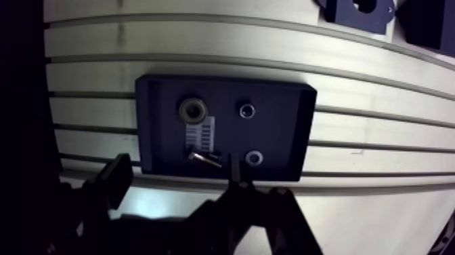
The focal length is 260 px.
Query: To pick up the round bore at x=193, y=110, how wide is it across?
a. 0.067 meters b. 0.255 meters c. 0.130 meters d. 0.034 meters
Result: d
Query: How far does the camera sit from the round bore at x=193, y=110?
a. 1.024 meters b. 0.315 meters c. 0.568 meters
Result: b
